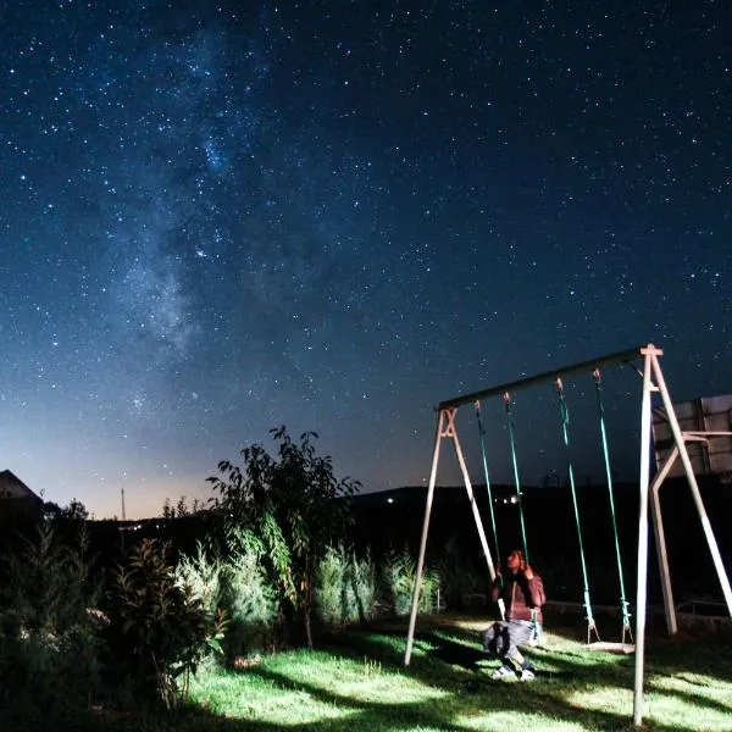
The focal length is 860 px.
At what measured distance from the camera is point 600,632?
12492mm

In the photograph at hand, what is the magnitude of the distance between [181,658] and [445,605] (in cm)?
782

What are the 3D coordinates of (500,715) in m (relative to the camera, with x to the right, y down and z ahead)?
(1.26, 3.27, 8.04)

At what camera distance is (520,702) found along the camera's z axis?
336 inches

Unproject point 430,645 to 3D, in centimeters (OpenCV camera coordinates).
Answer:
(87, 381, 1171)

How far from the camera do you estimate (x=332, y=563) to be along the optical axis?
1386 centimetres

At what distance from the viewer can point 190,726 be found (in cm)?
802

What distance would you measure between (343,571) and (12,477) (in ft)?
121

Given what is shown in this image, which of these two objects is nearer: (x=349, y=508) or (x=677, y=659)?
(x=677, y=659)

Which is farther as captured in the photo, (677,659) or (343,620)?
(343,620)

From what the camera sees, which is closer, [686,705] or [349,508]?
[686,705]

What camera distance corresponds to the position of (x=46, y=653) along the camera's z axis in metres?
8.50

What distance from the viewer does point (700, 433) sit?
12.3 meters

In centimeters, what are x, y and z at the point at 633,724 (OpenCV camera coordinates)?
(230, 308, 739)

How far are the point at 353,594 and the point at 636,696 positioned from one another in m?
7.22

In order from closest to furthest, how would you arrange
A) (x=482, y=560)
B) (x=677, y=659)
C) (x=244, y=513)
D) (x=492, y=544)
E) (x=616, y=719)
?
(x=616, y=719) → (x=677, y=659) → (x=244, y=513) → (x=482, y=560) → (x=492, y=544)

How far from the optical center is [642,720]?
7.57 metres

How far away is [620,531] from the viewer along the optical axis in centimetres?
2209

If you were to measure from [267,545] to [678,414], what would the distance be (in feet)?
21.8

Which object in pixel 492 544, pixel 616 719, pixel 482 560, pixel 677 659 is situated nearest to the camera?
pixel 616 719

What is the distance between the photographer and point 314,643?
41.2 ft

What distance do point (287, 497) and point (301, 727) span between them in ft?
17.2

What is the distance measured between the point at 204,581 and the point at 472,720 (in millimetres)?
4717
